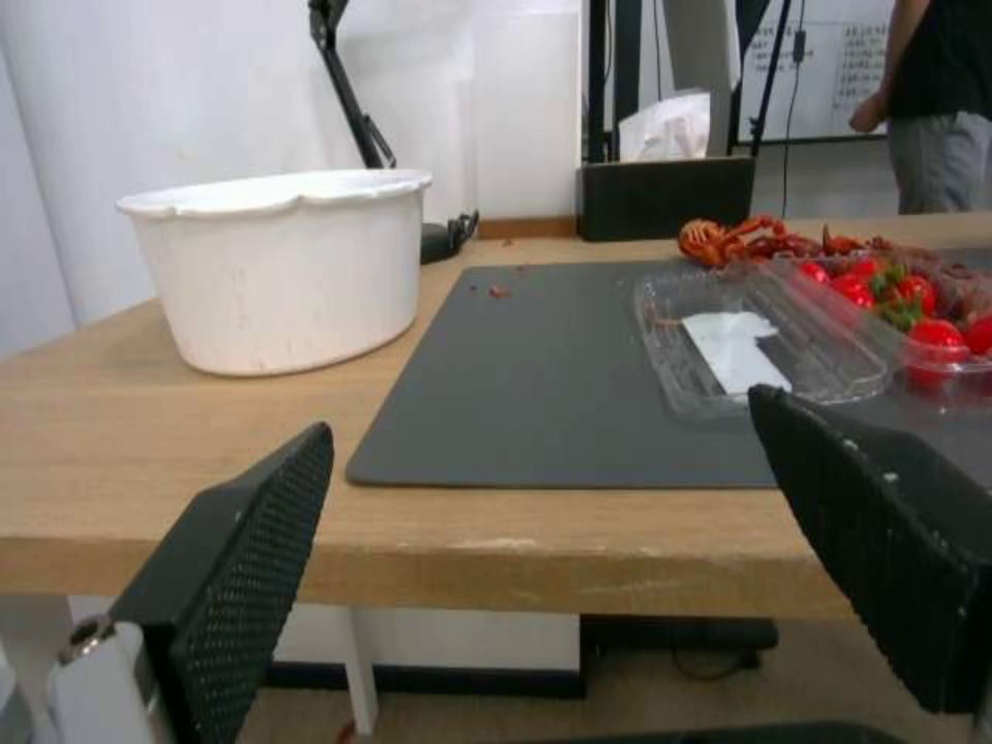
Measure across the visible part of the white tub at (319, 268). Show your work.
Real span ~ 17.9 cm
Edge pixels: (158, 289), (419, 256)
Span in the image = sqrt((419 - 158)**2 + (289 - 256)**2) = 263 px
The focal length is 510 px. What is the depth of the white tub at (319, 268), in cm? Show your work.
Depth = focal length * real span / span in the image = 510 * 17.9 / 263 = 34.7 cm
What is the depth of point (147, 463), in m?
0.265
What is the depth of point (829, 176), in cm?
274.2
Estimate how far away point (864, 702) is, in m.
1.033
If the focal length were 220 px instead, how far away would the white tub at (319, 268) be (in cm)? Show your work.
Depth = focal length * real span / span in the image = 220 * 17.9 / 263 = 15.0 cm
